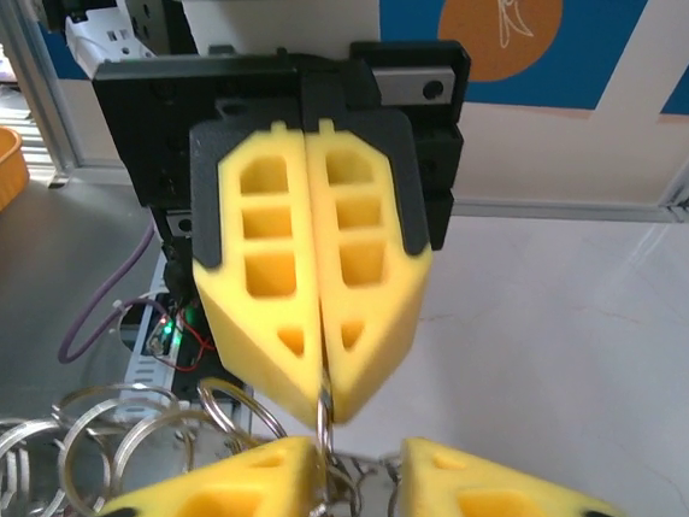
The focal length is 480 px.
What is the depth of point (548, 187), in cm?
82.1
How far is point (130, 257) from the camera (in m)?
0.575
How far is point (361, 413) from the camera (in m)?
0.478
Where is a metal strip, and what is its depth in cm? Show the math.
Position in the image: (15, 23)
Edges: (22, 90), (56, 75)
Span in the image = √((56 − 22)² + (90 − 75)²) = 37 px
Physical span ≈ 4.6 cm
Depth = focal length × physical span / span in the image = 480 × 4.6 / 37 = 59.7 cm
